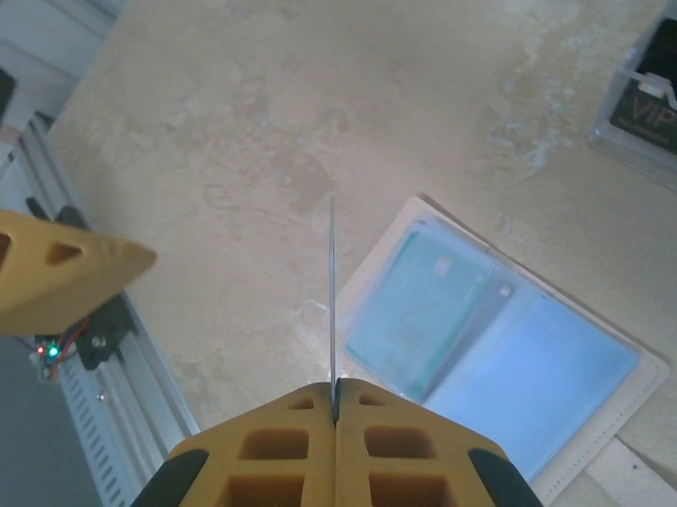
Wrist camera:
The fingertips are 16.5 cm off the table.
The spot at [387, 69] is 0.0 cm above the table.
